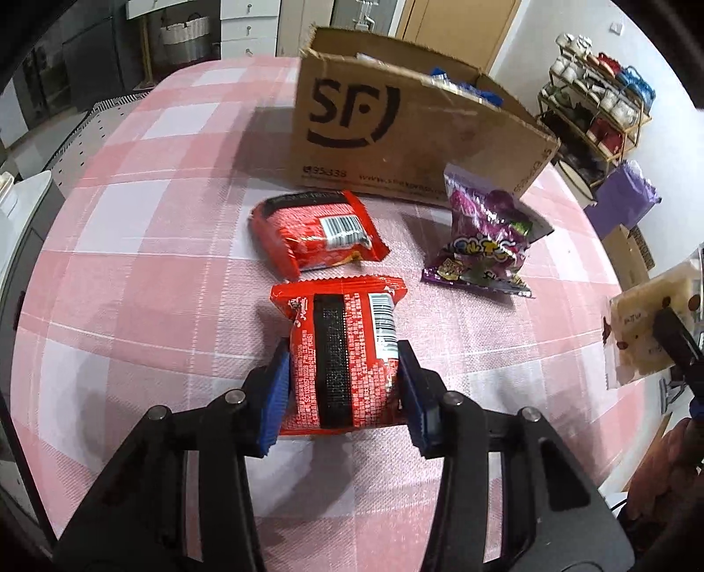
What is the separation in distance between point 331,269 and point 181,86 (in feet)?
1.574

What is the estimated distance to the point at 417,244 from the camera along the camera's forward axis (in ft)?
0.772

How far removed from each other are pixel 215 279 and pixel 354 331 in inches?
4.95

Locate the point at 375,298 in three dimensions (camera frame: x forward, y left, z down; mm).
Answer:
(117, -13, 9)

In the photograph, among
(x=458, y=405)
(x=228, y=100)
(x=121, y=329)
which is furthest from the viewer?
(x=228, y=100)

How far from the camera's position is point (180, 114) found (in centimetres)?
28.7

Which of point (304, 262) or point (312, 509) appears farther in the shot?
point (304, 262)

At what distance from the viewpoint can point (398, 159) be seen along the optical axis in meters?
0.211

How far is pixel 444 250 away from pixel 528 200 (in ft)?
0.805

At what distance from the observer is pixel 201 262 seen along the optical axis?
0.613 ft

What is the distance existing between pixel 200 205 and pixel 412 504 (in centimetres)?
28.8

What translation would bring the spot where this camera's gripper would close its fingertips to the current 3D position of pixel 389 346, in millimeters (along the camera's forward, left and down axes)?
(-26, -18, -8)

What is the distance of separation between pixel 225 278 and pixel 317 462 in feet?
0.460

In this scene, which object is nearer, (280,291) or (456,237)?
(280,291)

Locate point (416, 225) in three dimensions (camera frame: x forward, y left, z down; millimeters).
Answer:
(247, -66, -50)

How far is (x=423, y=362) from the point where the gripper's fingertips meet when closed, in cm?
7.9

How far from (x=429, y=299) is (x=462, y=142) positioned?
133mm

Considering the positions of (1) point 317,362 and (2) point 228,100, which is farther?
(2) point 228,100

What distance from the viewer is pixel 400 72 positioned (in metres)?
0.141

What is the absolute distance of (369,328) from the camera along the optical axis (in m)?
0.108

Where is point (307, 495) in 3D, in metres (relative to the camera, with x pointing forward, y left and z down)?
(0.122, 0.023, 0.131)

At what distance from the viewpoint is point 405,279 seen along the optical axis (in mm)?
214

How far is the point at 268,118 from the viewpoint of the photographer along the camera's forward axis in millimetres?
302

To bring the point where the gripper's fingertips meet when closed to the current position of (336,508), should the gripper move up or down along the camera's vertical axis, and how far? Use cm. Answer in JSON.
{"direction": "down", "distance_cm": 10.5}

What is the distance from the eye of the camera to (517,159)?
0.195m

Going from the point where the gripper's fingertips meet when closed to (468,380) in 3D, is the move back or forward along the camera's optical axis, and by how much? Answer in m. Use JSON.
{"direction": "forward", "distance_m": 0.049}

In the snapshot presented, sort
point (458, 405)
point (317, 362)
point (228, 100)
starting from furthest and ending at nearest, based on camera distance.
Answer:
point (228, 100), point (317, 362), point (458, 405)
